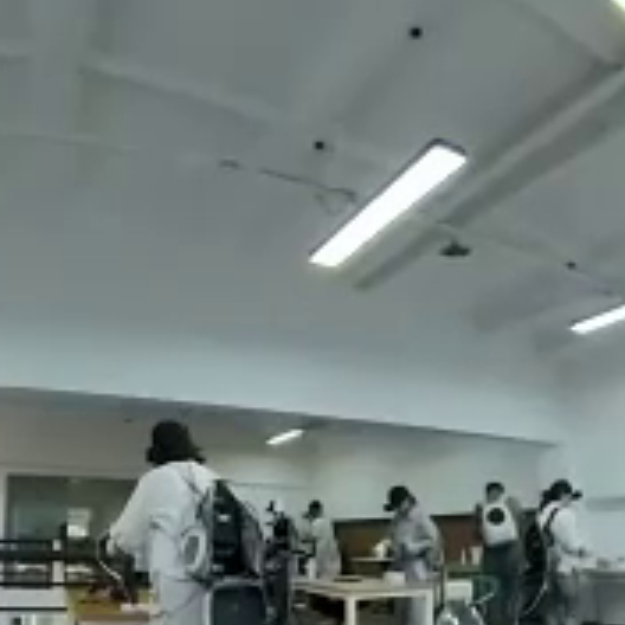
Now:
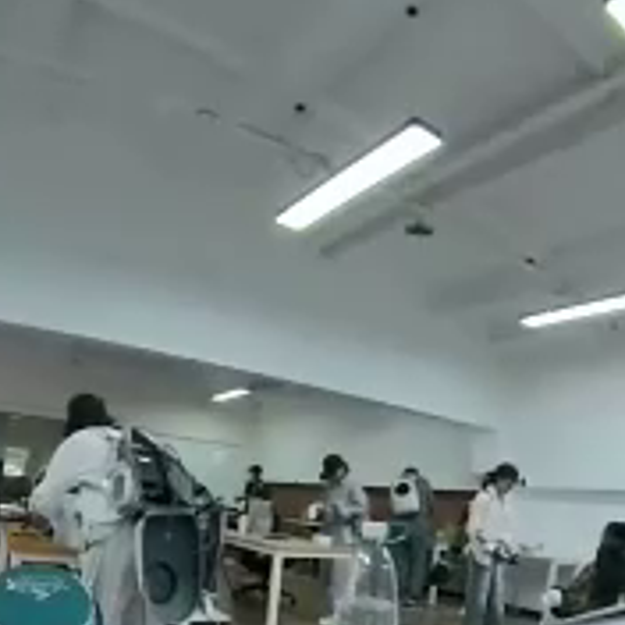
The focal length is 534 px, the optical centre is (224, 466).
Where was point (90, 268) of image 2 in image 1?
[132, 329]
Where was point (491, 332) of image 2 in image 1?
[542, 343]
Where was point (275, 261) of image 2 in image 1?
[312, 300]
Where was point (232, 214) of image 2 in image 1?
[265, 260]
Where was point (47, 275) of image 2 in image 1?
[91, 340]
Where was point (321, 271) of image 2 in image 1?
[360, 305]
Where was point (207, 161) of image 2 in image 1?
[235, 210]
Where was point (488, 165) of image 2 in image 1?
[515, 174]
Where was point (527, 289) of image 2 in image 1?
[572, 295]
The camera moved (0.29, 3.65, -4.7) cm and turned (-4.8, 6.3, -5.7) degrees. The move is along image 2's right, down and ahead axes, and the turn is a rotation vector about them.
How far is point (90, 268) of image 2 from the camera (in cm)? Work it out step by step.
Same point in image 1: (132, 329)
Lens distortion: too large to triangulate
Depth by eye ≈ 379.5 cm
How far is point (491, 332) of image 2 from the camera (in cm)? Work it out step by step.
Same point in image 1: (542, 343)
Lens distortion: too large to triangulate
Depth by eye ≈ 568.6 cm
